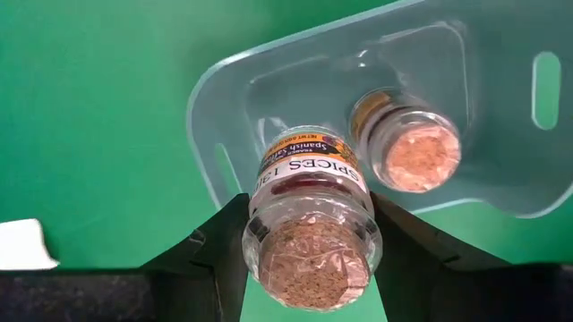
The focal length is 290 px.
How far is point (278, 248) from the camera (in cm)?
7.5
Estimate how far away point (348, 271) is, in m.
0.074
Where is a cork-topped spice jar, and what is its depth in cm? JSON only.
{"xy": [313, 238], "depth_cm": 7.3}
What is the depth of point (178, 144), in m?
0.196
